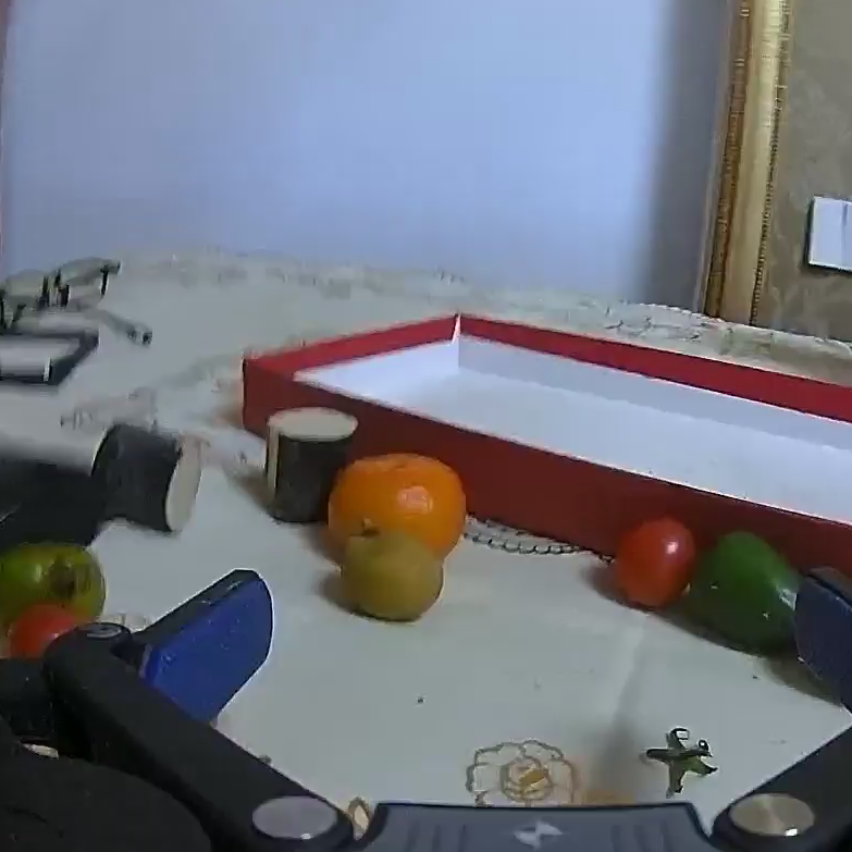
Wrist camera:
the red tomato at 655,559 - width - 2.4 cm.
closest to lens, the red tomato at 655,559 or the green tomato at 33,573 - The green tomato.
